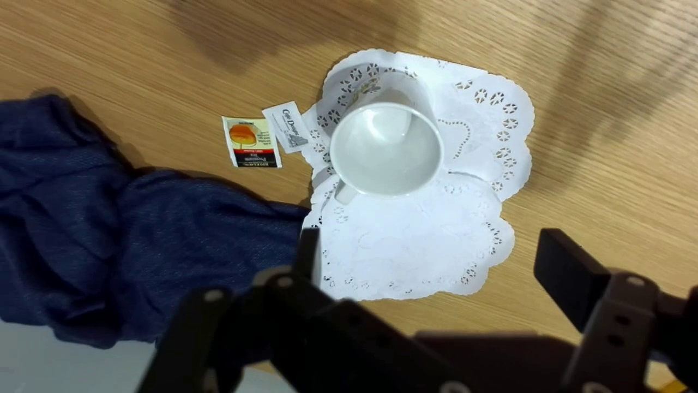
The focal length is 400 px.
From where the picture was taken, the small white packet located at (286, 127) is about 42.7 centimetres away.
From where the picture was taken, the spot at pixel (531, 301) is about 56.7 centimetres away.
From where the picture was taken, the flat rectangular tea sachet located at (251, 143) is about 44.6 centimetres away.
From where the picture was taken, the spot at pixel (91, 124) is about 45.5 centimetres away.
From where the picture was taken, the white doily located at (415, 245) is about 51.4 centimetres away.
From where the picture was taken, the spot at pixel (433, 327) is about 63.6 centimetres away.
